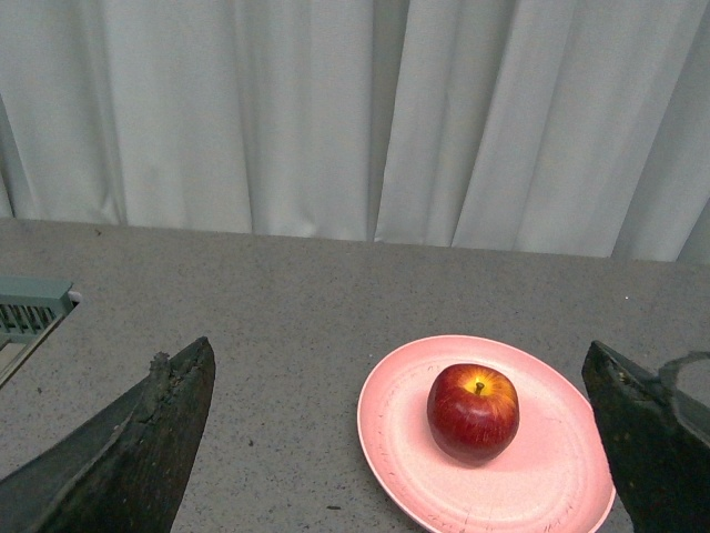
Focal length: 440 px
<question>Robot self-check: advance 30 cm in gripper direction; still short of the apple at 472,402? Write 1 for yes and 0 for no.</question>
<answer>0</answer>
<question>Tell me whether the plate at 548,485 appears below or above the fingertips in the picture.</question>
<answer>Below</answer>
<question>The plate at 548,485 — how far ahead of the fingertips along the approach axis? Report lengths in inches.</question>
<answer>6.1 in</answer>
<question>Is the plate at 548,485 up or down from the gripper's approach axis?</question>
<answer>Down</answer>
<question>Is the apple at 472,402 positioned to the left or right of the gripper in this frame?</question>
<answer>Right</answer>
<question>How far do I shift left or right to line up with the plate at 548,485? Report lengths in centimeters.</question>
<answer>15.6 cm right</answer>
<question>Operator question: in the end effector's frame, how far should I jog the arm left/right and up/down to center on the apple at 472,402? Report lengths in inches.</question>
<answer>3.4 in right and 8.0 in down</answer>
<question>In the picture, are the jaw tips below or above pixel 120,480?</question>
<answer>Above</answer>
